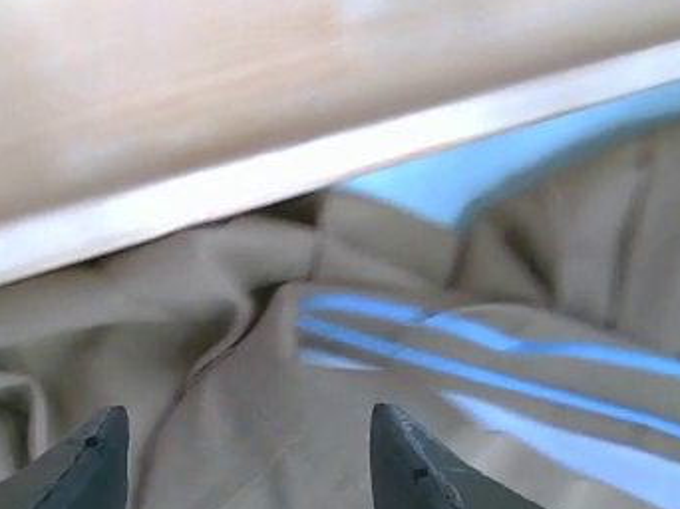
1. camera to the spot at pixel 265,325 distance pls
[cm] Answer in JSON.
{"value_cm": 25.7}
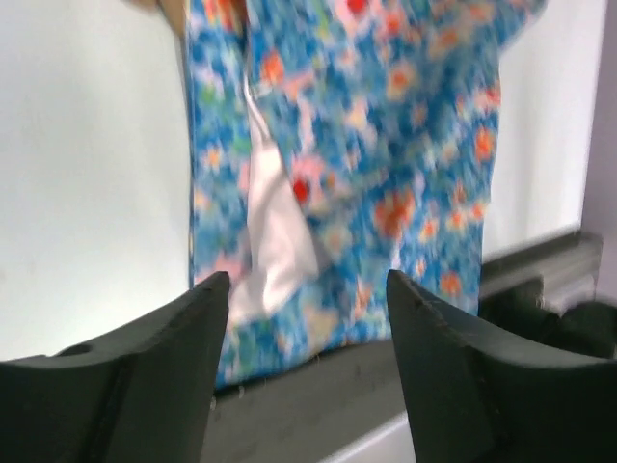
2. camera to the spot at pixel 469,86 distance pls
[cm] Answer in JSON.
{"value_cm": 35.4}
